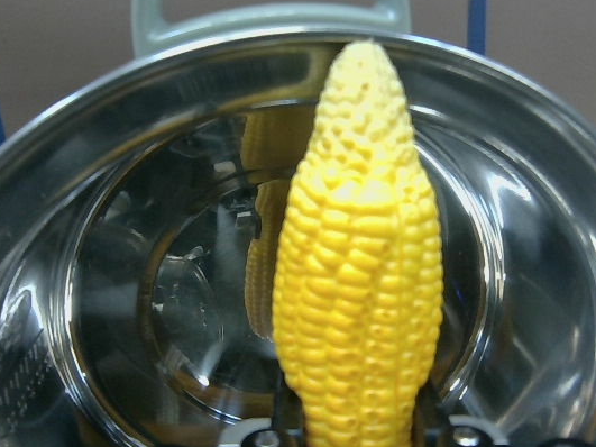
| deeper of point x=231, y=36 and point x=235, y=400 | point x=235, y=400 |
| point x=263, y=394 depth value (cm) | 25.7 |
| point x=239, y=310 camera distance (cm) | 26.7 |
